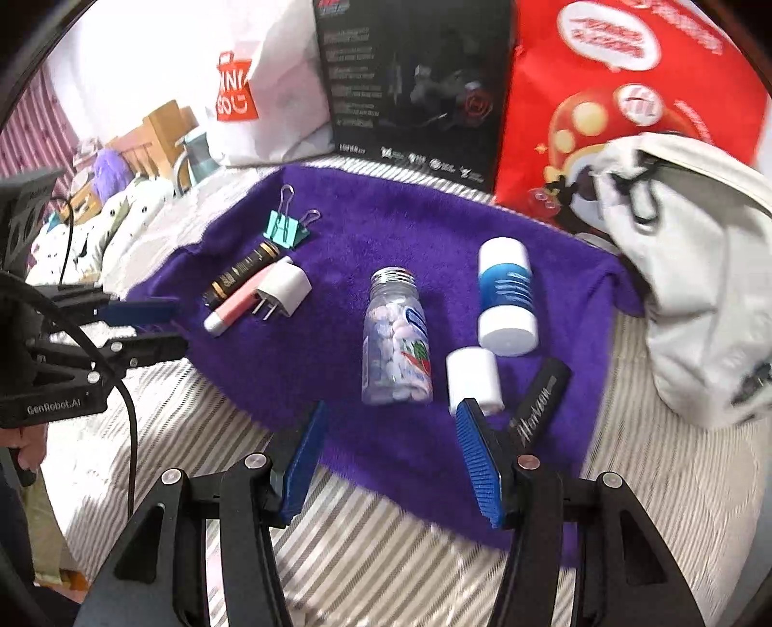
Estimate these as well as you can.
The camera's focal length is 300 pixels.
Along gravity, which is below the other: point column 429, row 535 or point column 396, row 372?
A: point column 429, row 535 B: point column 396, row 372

A

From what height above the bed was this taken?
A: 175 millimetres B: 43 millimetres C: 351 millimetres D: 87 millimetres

A

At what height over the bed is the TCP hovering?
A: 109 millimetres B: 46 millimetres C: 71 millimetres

B

